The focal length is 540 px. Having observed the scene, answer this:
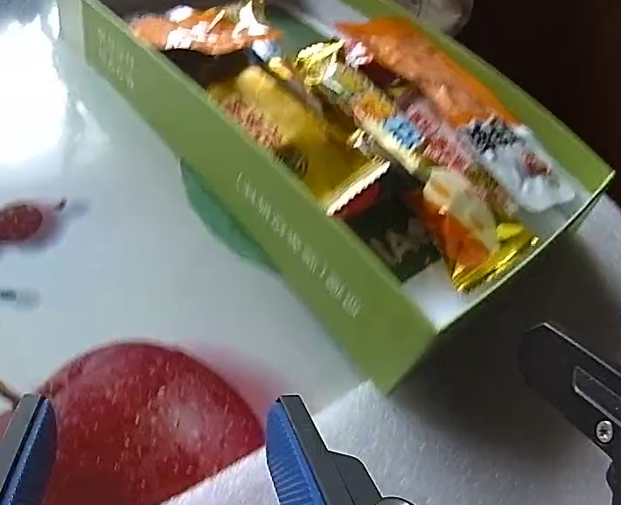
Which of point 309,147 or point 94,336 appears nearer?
point 94,336

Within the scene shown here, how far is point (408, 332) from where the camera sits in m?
0.138

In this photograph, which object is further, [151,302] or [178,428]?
[151,302]

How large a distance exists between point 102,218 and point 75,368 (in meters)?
0.058

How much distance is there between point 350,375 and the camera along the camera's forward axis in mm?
163

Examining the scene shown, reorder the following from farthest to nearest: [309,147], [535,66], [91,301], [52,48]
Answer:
[535,66] > [52,48] > [309,147] > [91,301]

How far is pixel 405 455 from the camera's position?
0.146m

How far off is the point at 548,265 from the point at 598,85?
0.741 meters

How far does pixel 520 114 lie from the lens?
0.238m

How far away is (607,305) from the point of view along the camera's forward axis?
0.213 m

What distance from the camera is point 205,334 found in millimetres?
158

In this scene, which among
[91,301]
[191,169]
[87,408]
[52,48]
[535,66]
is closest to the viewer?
[87,408]

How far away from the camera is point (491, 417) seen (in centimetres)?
16.2

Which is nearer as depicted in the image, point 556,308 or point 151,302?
point 151,302

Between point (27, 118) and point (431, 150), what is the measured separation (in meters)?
0.163

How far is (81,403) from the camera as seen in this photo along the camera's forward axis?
0.132 m

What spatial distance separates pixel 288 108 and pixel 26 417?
12.6 cm

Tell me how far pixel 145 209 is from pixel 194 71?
2.13 inches

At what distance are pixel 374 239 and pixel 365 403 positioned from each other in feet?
0.207

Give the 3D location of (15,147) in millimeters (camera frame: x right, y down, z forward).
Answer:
(-112, -43, 183)

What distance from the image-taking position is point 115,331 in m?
0.149

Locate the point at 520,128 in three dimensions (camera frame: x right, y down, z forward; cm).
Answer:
(9.7, -5.4, 22.5)

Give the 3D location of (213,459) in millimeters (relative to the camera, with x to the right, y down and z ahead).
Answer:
(-24, 55, 134)
